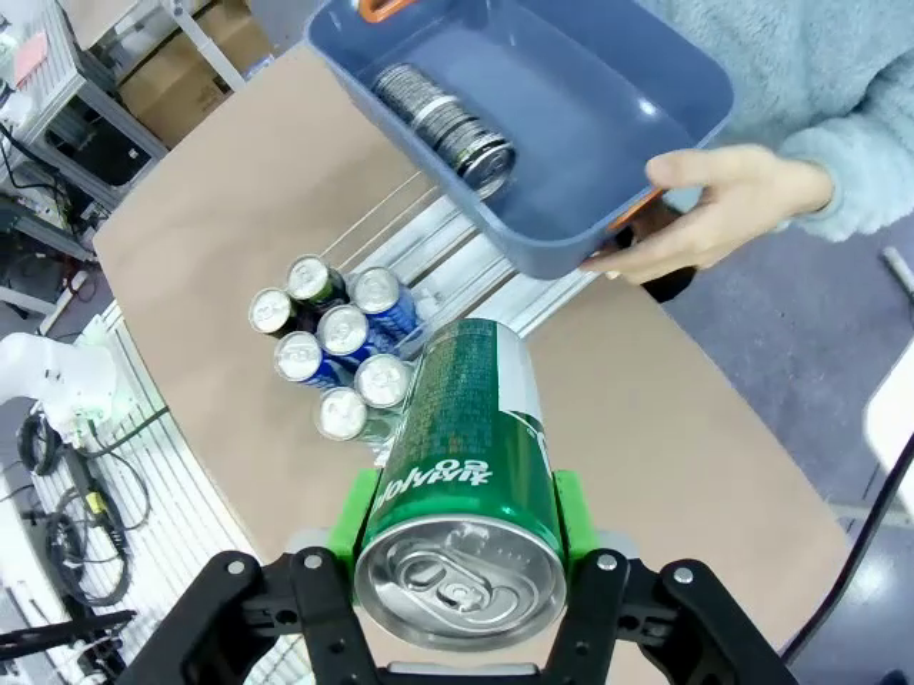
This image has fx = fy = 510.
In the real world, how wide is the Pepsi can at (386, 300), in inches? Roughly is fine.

2

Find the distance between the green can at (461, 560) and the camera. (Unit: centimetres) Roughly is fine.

10

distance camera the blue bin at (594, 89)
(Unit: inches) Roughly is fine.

15

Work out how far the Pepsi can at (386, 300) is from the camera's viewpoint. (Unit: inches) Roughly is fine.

20

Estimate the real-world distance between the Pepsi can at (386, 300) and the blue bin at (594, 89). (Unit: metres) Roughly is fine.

0.28

